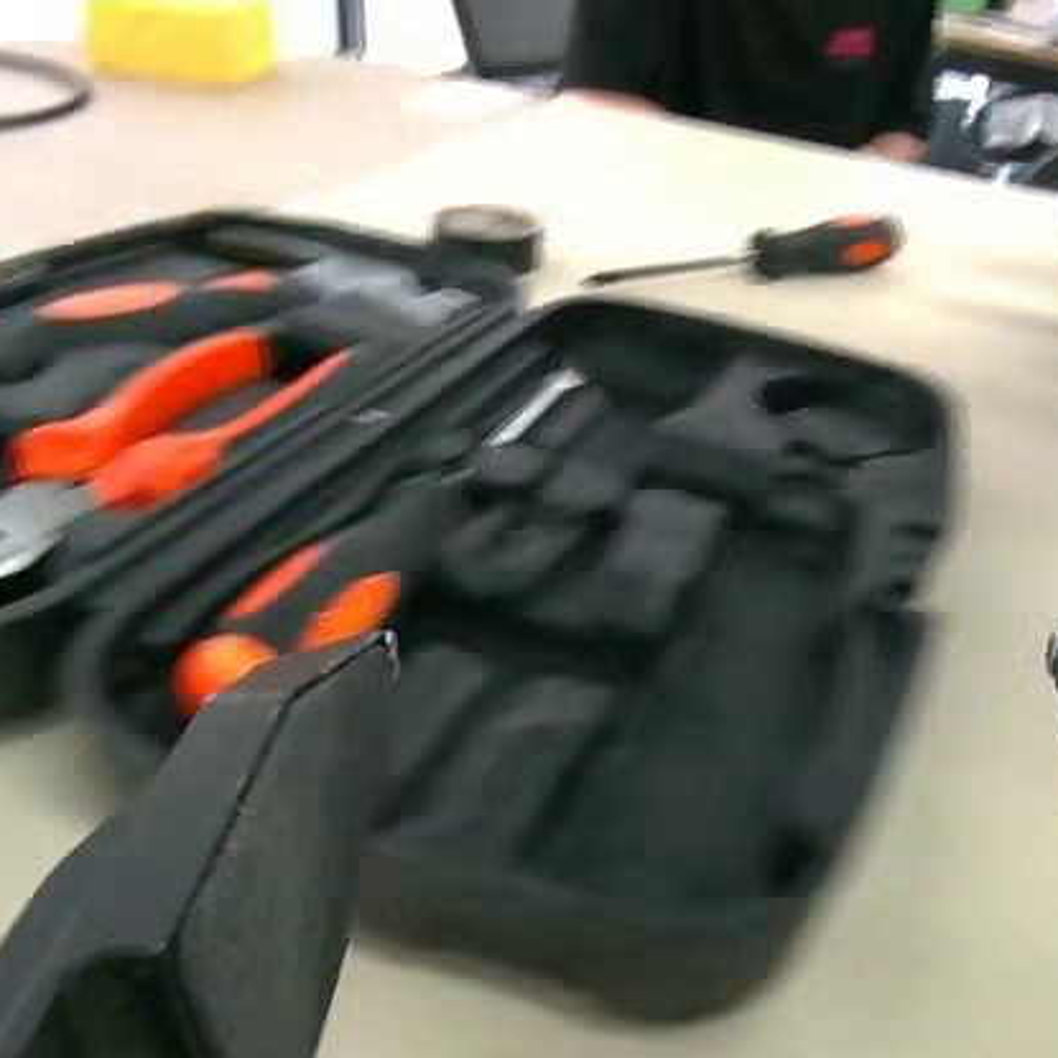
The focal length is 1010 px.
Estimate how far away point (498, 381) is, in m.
0.300
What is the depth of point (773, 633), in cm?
22.7
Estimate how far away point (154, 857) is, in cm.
6.3
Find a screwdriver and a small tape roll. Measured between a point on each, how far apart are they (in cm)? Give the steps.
Screwdriver: pixel (852, 243), depth ≈ 49.3 cm
Small tape roll: pixel (483, 230), depth ≈ 45.0 cm
Gap in the image plane ≈ 17.5 cm
Depth gap = 49.3 - 45.0 = 4.3 cm
Straight-line distance = √(gap in the image plane² + depth gap²) = √(17.5² + 4.3²) = 18.0 cm
